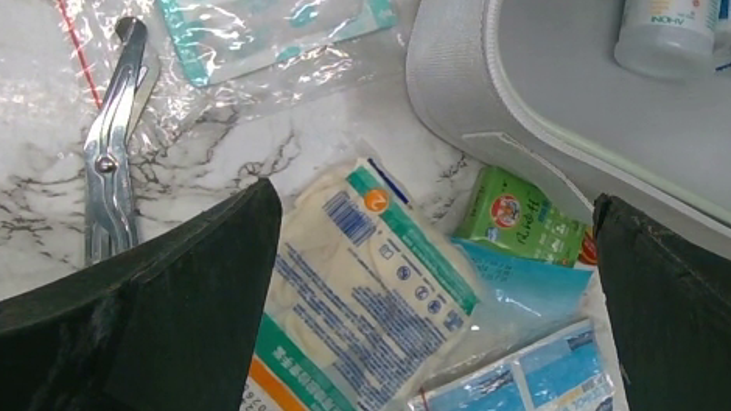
Checking alignment with the green packet: does the arm go left or right?
Answer:
right
Would the hand remain short of the green packet following a 4 cm forward move along its axis?
Answer:
yes
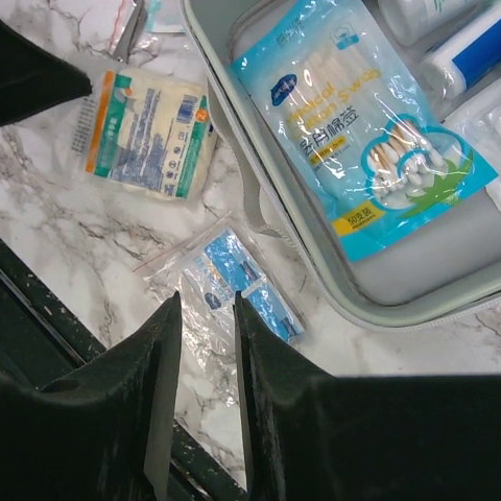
Checking alignment with the cotton swab pack seen at (x=344, y=109): does the arm go left or right?
Answer:
right
Would the hand remain short of the medicine kit seen at (x=431, y=255) following a 3.7 cm forward move along its axis?
Answer:
yes
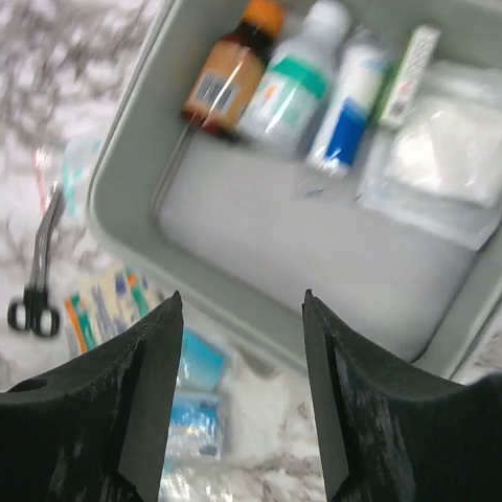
Checking alignment with the orange cap: does the arm go left or right?
Answer:
right
Would the hand remain short of the orange cap following a 40 cm forward move along its axis?
Answer:
no
